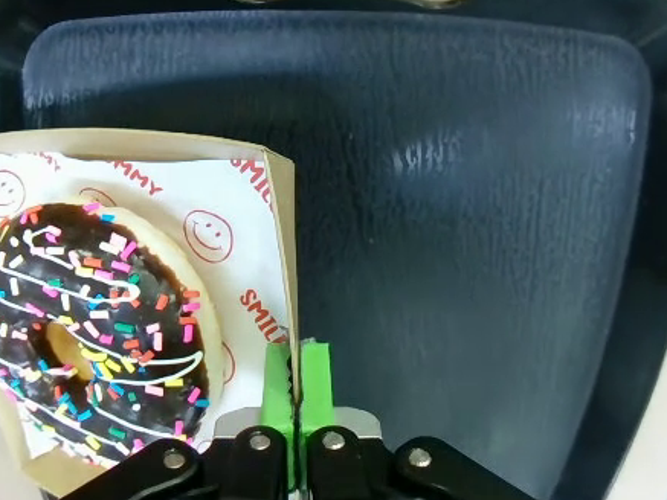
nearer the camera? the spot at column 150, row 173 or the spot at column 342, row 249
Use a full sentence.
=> Comparing how far the spot at column 150, row 173 and the spot at column 342, row 249 are from the camera, the nearer is the spot at column 150, row 173.
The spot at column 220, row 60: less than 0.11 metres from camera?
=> No.
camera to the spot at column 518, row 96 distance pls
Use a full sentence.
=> The camera sees the spot at column 518, row 96 at a depth of 0.193 metres.
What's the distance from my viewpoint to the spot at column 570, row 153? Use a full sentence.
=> From the lens, the spot at column 570, row 153 is about 0.201 metres away.
